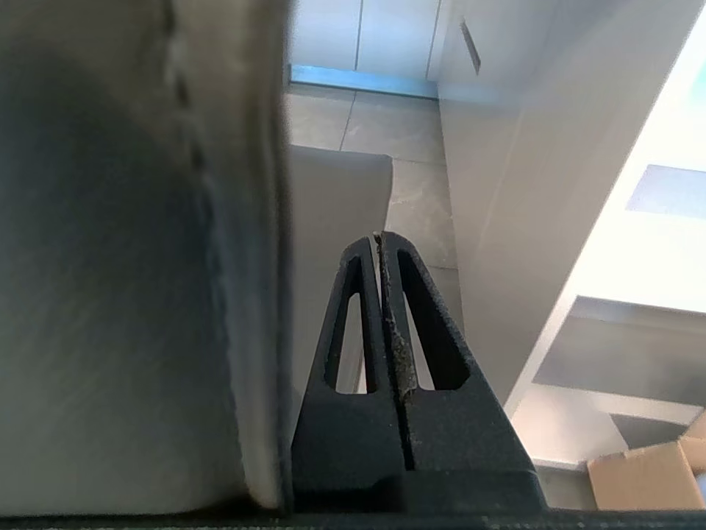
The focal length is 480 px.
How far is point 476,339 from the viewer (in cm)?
78.2

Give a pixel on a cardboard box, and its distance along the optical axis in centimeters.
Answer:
[700, 456], 62.5 centimeters

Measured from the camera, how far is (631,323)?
94.6 centimetres

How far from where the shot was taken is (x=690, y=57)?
0.33 meters

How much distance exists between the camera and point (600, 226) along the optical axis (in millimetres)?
421

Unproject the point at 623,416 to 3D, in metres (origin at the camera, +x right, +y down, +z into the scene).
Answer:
(0.441, 0.247, 0.775)

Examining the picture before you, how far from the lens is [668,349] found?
908mm

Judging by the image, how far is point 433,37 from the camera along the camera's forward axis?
1911mm

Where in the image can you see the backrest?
(90, 258)

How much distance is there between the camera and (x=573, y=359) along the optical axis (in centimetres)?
88.0

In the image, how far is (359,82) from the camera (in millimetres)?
2063

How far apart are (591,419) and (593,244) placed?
45.1cm

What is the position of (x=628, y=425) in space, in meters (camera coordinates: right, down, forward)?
(0.440, 0.257, 0.759)
